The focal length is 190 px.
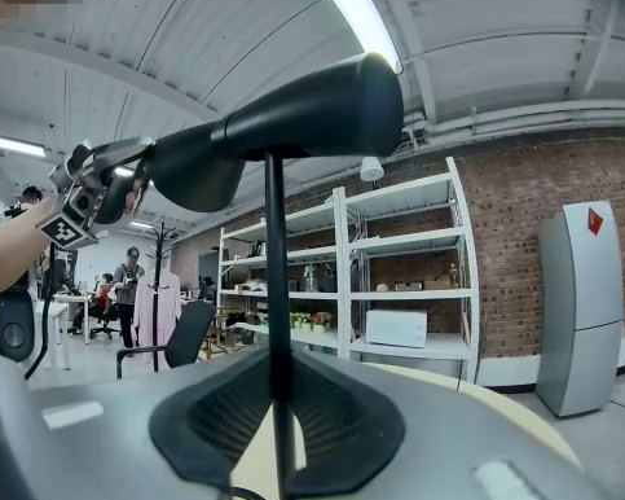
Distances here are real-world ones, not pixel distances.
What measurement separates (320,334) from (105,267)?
574.5 centimetres

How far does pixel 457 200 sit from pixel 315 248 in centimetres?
173.8

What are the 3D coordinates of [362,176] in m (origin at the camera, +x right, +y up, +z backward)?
(0.477, 0.676, -1.766)

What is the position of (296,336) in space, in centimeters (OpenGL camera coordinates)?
(-14.2, -86.8, -186.3)

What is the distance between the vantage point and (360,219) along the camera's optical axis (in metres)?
2.21

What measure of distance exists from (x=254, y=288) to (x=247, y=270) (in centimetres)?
81.2

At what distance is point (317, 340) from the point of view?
1.73 metres

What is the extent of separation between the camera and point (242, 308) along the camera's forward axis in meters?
3.05

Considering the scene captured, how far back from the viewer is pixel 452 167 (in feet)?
4.17

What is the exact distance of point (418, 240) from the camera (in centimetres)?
138.7

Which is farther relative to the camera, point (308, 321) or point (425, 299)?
point (308, 321)

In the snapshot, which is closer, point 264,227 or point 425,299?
point 425,299

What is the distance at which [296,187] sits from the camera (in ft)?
9.33

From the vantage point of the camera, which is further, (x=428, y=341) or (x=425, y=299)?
(x=425, y=299)

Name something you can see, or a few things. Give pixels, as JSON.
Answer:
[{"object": "pole", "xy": [274, 267]}]

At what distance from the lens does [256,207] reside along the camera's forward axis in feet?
11.31

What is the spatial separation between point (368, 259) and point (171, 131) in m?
2.79

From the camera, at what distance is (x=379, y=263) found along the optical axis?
212.7 cm
